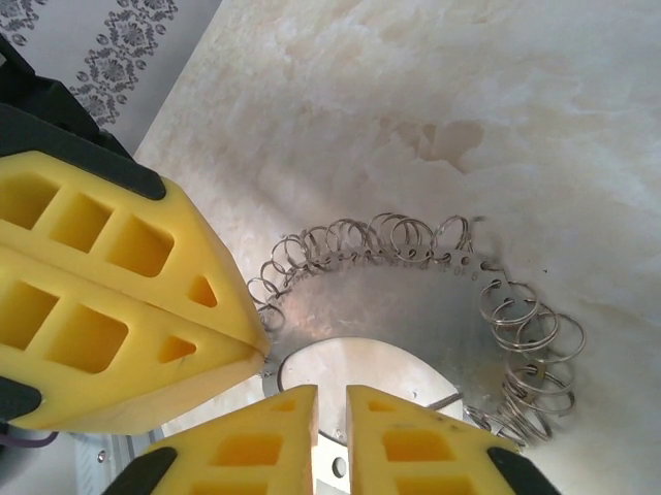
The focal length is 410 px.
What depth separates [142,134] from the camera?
64.2 cm

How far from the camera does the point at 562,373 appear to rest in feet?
0.47

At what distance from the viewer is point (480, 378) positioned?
0.16 meters

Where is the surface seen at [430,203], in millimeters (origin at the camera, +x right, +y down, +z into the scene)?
(51, -25, 209)

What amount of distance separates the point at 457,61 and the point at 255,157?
0.603 ft

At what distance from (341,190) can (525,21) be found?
13.4 centimetres

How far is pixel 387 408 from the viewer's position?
0.255 ft

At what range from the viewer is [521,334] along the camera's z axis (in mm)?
158

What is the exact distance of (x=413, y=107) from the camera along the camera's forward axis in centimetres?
24.1

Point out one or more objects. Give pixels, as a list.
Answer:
- keyring (430, 246)

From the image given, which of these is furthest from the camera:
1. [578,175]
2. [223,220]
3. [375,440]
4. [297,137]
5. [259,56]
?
[259,56]

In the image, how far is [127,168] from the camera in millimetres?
84

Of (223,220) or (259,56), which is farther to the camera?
(259,56)

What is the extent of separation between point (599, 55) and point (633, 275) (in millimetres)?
101

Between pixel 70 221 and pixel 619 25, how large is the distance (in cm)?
21.8

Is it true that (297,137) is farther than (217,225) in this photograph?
No

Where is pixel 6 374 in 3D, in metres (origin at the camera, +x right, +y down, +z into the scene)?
(-0.053, 0.020, 0.065)

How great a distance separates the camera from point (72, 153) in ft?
0.27
